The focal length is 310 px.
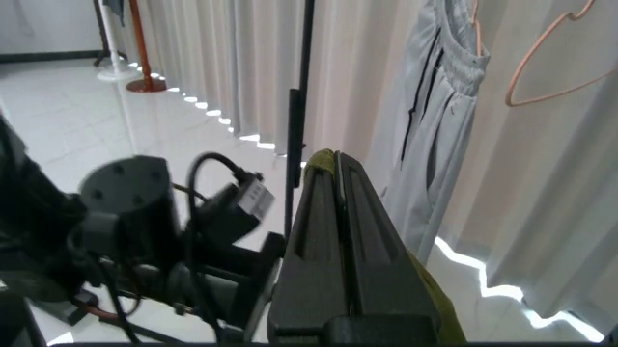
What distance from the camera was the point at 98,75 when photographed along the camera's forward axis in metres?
2.89

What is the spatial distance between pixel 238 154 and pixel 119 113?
108.0cm

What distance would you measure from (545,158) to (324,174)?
1.09 meters

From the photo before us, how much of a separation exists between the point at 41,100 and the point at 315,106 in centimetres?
224.9

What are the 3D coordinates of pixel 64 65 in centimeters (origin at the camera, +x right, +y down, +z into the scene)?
(-244.8, -109.6, 316.0)

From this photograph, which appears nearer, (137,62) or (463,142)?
(463,142)

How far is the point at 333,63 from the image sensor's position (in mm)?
1414

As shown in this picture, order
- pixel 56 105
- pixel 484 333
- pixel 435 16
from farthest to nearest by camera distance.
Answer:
pixel 56 105
pixel 484 333
pixel 435 16

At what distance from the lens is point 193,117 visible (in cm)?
224.1

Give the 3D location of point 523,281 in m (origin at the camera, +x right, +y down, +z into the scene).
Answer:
(0.784, 0.392, 1.094)

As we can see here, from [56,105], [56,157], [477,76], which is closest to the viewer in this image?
[477,76]

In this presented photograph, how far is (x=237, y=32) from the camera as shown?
67.16 inches

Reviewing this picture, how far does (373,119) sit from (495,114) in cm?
50.8

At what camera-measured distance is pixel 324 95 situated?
1.52 metres

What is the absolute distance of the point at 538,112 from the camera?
3.031 feet

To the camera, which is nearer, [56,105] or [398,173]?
[398,173]

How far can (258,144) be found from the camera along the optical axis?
1.95 m

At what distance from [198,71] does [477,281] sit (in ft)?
6.81

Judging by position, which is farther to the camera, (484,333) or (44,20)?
(44,20)

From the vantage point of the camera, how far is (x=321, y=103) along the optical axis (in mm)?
1565

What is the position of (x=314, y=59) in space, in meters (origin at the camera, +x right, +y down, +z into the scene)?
(0.047, -0.545, 1.501)

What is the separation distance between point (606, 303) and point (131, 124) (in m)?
2.51

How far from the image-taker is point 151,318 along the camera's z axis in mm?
986
